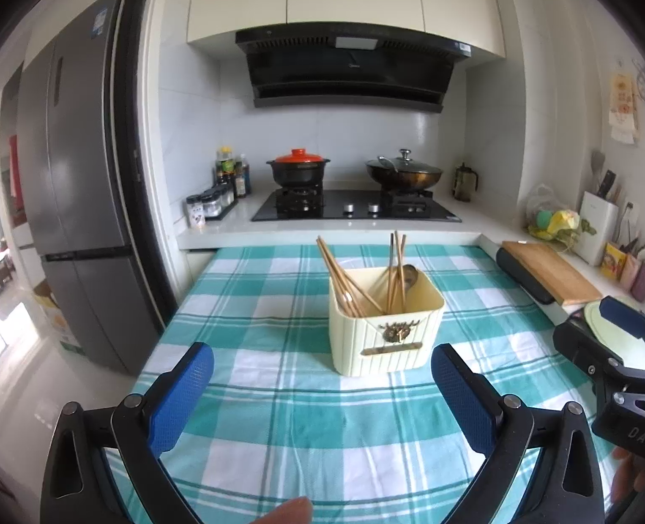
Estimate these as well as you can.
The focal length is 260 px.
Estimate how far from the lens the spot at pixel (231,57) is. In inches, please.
36.2in.
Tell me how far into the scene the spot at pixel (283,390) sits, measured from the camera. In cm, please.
Depth: 36.1cm.
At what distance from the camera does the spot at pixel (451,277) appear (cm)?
That's 63.7cm.
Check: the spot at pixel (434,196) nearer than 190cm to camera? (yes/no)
Yes
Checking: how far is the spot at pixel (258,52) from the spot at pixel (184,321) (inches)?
40.1in or so.
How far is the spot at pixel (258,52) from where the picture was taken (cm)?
78.0cm from the camera.
